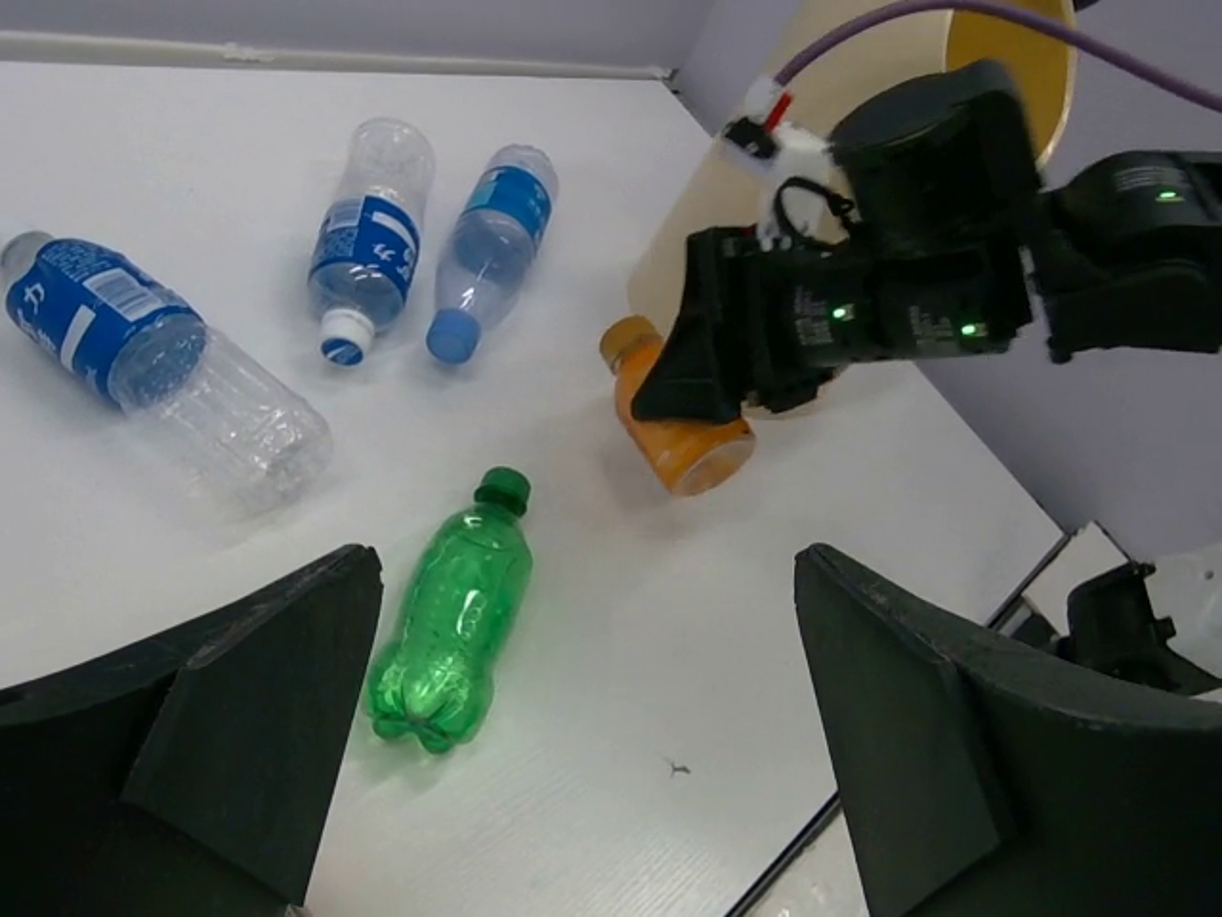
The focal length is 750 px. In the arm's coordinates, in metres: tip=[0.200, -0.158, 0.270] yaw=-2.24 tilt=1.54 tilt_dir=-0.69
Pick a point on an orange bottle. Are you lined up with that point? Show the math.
Orange bottle: pixel (694, 457)
Going straight down, the gripper lands at: (364, 821)
Offset right in the image ≈ 0.135 m
Offset up in the image ≈ 0.187 m
Image right, in the arm's axes = (cos(yaw), sin(yaw)) = (cos(-2.24), sin(-2.24)) = (-0.620, -0.784)
Image up, in the arm's axes = (-sin(yaw), cos(yaw)) = (0.784, -0.620)
Move = offset right × image right + offset up × image up = 0.135 × (-0.620, -0.784) + 0.187 × (0.784, -0.620) = (0.063, -0.222) m
New position = tip + move = (0.200, -0.158) + (0.063, -0.222) = (0.263, -0.380) m
Length of the move = √(0.063² + (-0.222)²) = 0.231 m
Lined up (within 0.02 m)? 0.231 ≥ 0.02, so no
